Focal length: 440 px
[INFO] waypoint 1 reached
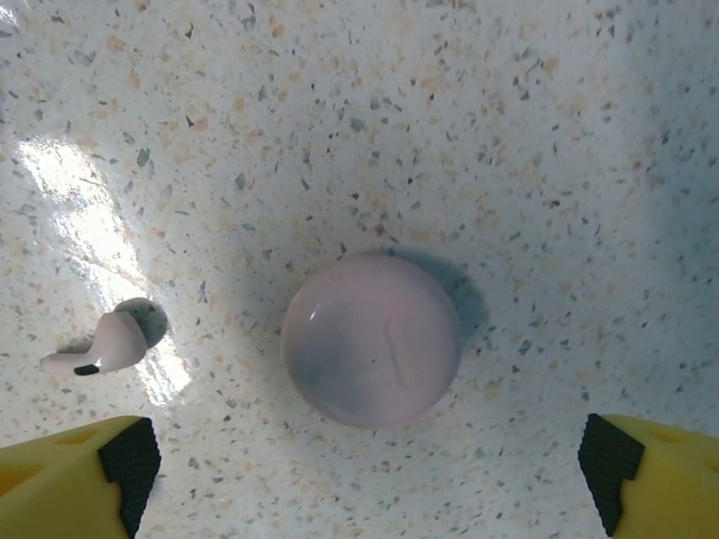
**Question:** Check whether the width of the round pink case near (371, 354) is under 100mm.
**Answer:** yes

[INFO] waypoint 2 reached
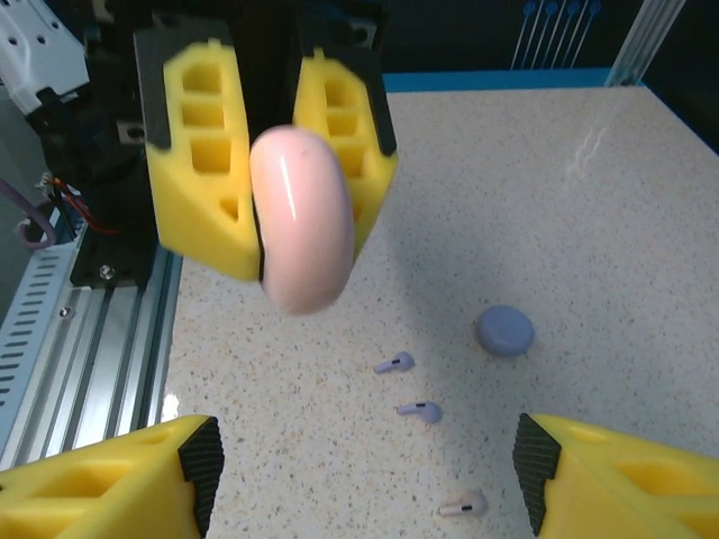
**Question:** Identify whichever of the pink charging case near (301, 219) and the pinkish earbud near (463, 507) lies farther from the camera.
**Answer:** The pinkish earbud is more distant.

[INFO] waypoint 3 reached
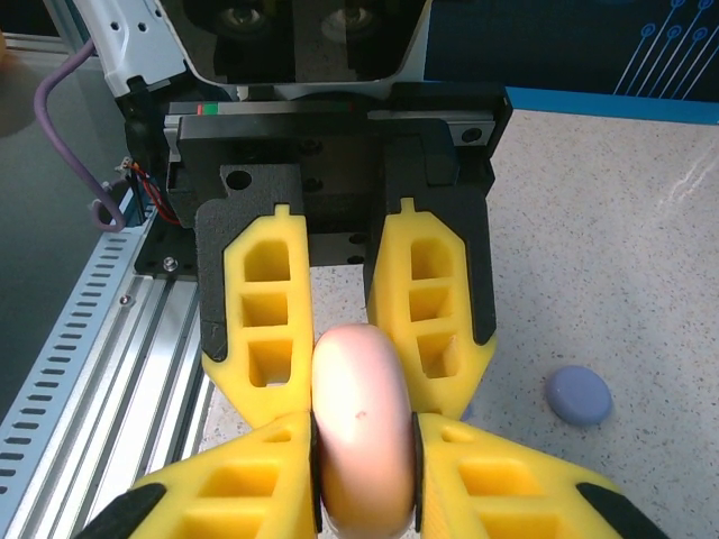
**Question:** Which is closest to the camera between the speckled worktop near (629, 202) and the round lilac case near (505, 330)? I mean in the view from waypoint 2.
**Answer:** The round lilac case is the nearer one.

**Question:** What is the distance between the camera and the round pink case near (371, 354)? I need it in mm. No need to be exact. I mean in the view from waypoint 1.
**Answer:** Maybe 119mm.

